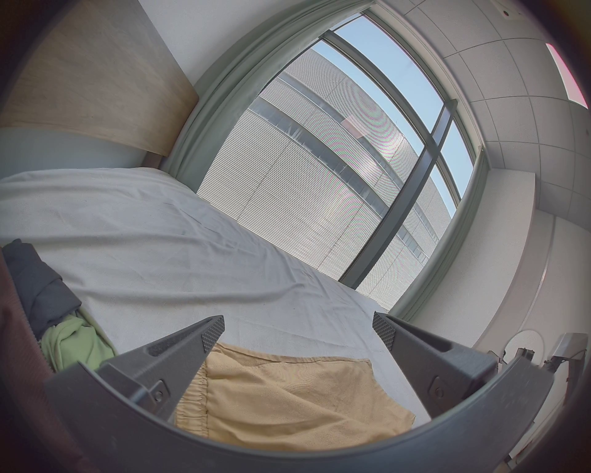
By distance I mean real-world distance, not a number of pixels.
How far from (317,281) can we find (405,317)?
1.41 meters

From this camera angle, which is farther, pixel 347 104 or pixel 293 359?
pixel 347 104

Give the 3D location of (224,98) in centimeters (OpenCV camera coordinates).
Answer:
(-38.2, -75.6, 65.0)

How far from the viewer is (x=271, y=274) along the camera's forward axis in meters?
0.56

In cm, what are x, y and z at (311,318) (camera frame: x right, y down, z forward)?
(5.2, 25.0, 45.4)

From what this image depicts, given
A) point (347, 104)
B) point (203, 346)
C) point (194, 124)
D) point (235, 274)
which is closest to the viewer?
point (203, 346)

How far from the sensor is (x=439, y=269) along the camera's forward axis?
135.1cm

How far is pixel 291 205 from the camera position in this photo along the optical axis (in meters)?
1.08

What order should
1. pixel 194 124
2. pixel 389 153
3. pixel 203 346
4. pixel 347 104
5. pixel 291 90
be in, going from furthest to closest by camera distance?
pixel 389 153, pixel 347 104, pixel 291 90, pixel 194 124, pixel 203 346

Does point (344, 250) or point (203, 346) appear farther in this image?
point (344, 250)

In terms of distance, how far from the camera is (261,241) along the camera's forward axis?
0.85 m

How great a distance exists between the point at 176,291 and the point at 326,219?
107.0cm

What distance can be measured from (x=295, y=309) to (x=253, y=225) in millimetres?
725

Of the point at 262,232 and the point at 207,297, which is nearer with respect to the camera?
the point at 207,297

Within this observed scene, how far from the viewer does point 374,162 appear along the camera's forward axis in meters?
1.14

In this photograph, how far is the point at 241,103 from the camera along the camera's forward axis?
685 millimetres

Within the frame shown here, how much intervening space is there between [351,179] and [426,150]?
99.6cm

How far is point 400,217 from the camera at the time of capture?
1182 mm

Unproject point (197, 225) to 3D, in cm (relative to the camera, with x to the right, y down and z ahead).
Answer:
(-34.2, -3.9, 50.9)

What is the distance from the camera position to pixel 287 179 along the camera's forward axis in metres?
1.02

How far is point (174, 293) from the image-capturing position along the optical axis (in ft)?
0.74

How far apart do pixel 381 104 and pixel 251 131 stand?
1127 millimetres

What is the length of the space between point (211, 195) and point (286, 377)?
1.01 metres
